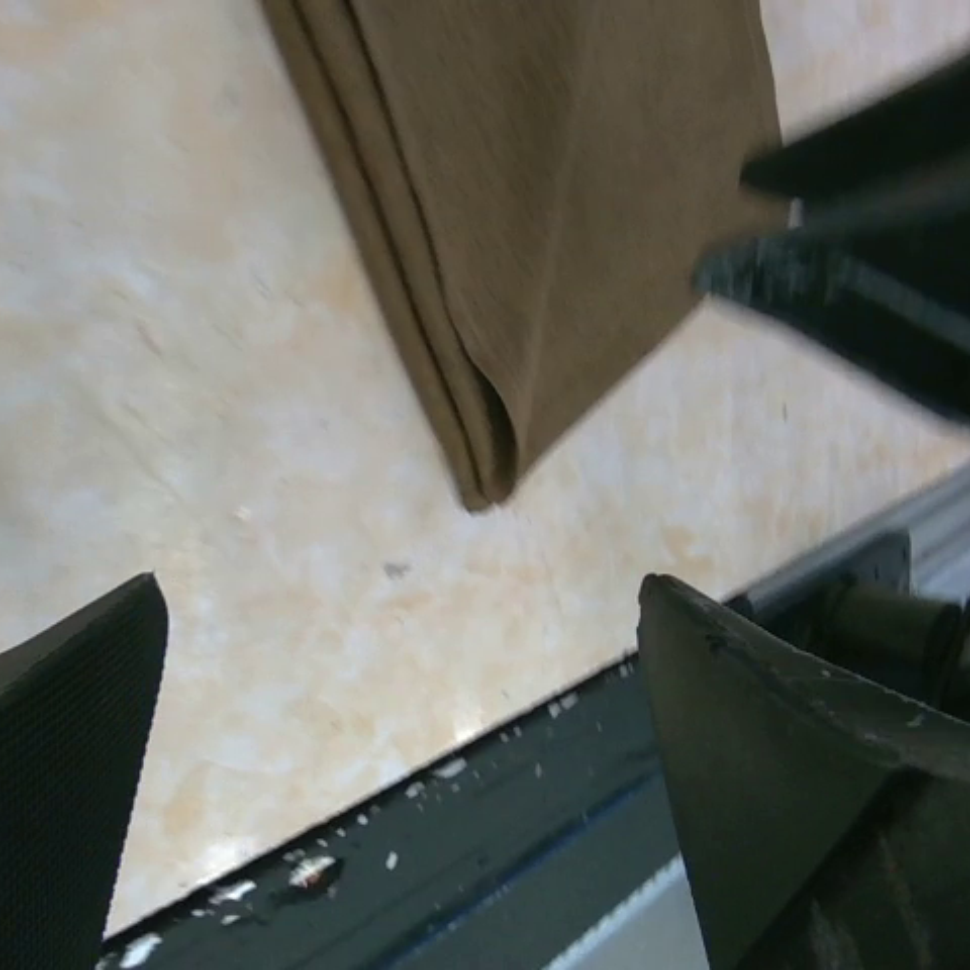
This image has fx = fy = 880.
Is the pointing axis of your fingers within 2.7 cm of the cloth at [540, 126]?
Options: Yes | No
Answer: No
Estimate the camera's range to the cloth.
Options: 31.9 cm | 68.2 cm | 146.1 cm
Answer: 31.9 cm
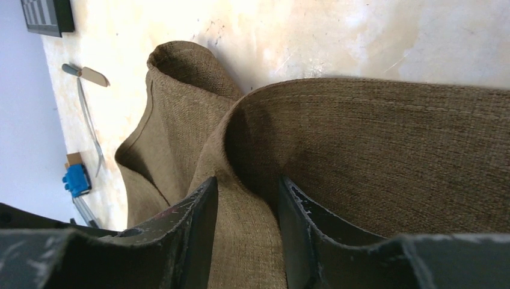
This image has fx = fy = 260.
Estimate the camera's range to the cloth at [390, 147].
Options: 4.8 cm | 10.3 cm
Answer: 10.3 cm
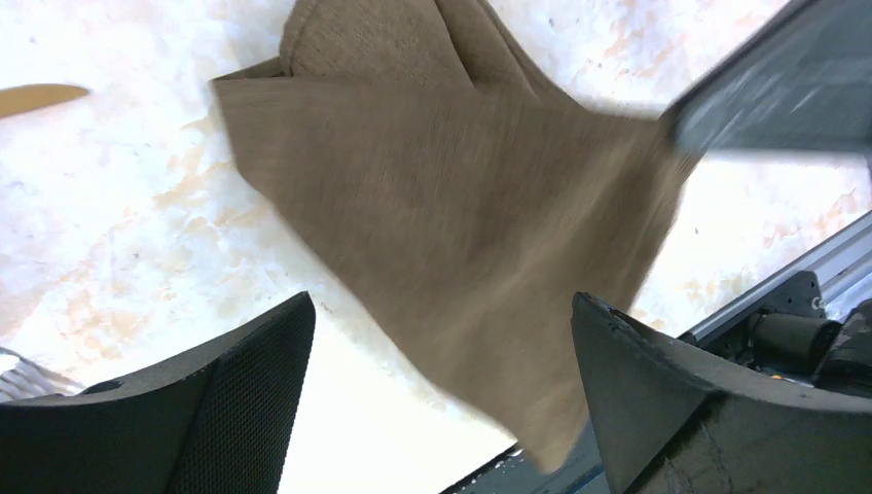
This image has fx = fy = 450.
Estimate the camera's range to the cloth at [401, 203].
Options: 59.6 cm | 263.0 cm | 28.4 cm | 125.2 cm
Answer: 28.4 cm
